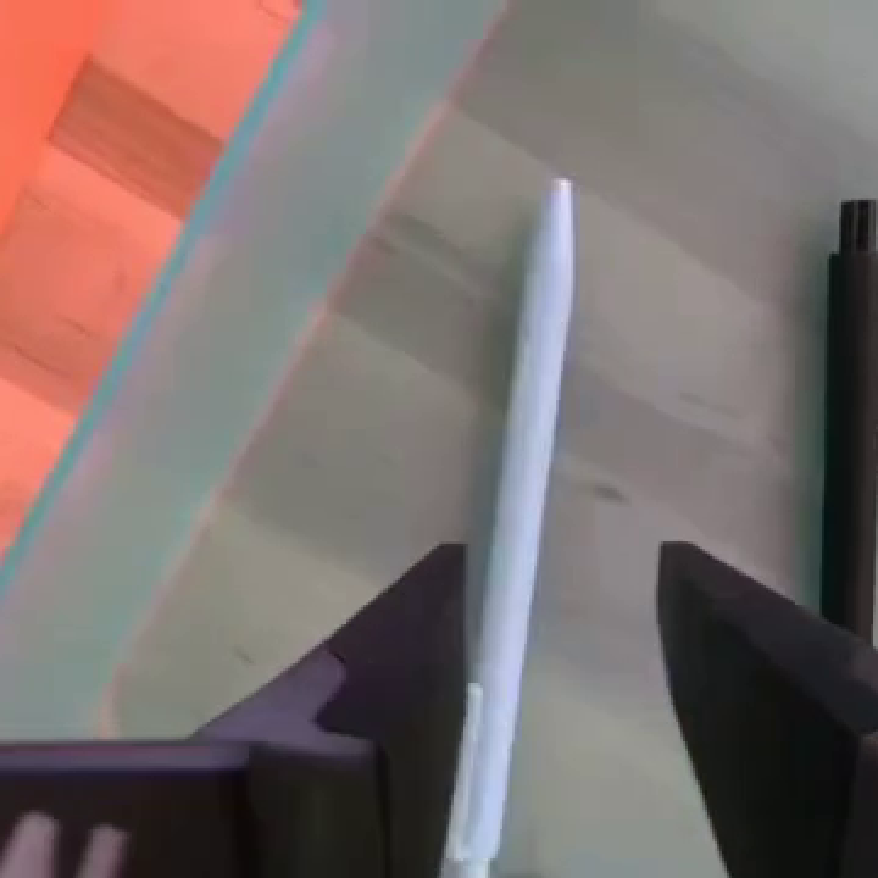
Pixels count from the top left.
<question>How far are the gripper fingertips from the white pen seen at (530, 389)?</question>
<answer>It's 5.1 centimetres.</answer>
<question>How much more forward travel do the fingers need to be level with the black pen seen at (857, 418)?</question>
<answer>About 4.8 centimetres, forward only.</answer>
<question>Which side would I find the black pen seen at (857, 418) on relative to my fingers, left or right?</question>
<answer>Easy: right.</answer>
